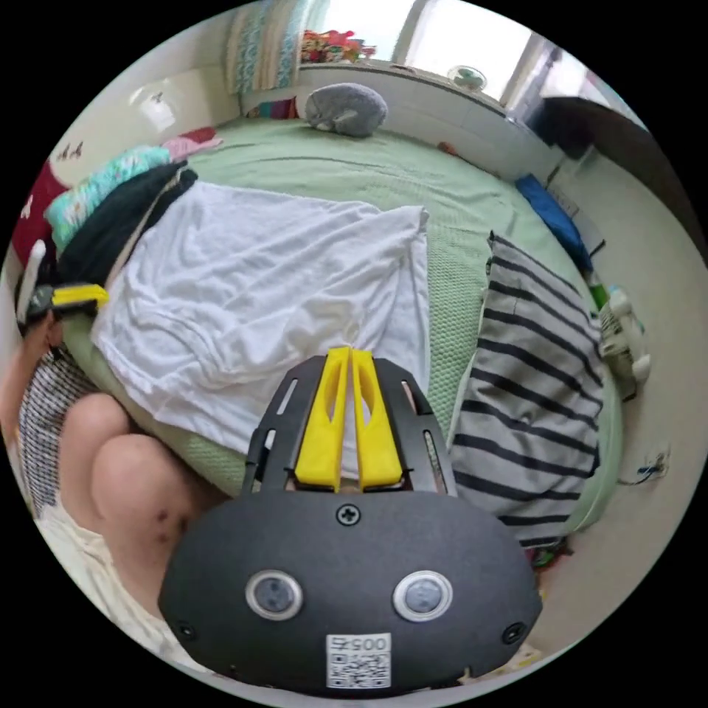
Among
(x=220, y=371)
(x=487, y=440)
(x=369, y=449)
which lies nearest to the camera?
(x=369, y=449)

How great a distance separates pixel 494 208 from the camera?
0.420m

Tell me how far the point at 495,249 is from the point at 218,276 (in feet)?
1.108

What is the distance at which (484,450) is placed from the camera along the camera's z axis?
13.6 cm

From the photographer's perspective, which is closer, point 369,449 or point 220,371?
point 369,449

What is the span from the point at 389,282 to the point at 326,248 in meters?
0.090

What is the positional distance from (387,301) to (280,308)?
0.374 feet

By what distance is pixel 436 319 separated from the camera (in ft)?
0.732

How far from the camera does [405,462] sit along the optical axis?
0.204 feet

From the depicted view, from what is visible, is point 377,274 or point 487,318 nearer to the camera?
point 487,318

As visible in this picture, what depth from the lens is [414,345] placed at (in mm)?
209

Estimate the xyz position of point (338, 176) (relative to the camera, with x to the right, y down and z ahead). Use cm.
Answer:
(-3.4, -38.7, 34.4)

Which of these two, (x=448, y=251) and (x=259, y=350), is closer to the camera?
(x=259, y=350)

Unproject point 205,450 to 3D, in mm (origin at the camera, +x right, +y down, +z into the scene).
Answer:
(-149, 95, 162)

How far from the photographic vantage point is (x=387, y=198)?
325 mm

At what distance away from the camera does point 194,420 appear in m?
0.165

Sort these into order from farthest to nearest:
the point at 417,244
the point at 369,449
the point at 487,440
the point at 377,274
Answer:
the point at 417,244 → the point at 377,274 → the point at 487,440 → the point at 369,449

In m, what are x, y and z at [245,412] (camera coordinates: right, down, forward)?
(-0.100, 0.052, 0.170)

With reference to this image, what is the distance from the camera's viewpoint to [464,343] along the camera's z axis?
0.716 ft

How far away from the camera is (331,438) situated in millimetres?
71

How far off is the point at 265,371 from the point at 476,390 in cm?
19.2

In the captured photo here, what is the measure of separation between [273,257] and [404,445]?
0.841 ft

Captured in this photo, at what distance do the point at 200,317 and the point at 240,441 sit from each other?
0.500ft
